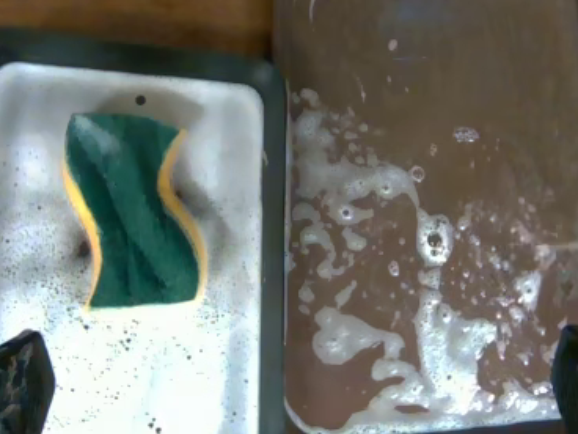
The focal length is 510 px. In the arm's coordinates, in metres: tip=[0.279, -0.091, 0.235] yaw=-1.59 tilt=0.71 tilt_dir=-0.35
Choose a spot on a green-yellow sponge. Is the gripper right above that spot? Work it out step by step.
Green-yellow sponge: pixel (149, 252)
Where the gripper would land: (199, 305)
Offset right in the picture ≈ -0.032 m
Offset up in the picture ≈ 0.030 m
Picture right, in the arm's axes = (cos(yaw), sin(yaw)) = (cos(-1.59), sin(-1.59)) = (-0.019, -1.000)
Picture up, in the arm's axes = (-sin(yaw), cos(yaw)) = (1.000, -0.019)
Move = offset right * picture right + offset up * picture up = -0.032 * (-0.019, -1.000) + 0.030 * (1.000, -0.019) = (0.031, 0.031) m
Goal = tip + move = (0.279, -0.091) + (0.031, 0.031) = (0.310, -0.060) m
Length of the move = sqrt(0.031^2 + 0.031^2) = 0.044 m
Lined up (within 0.02 m)? 0.044 >= 0.02, so no
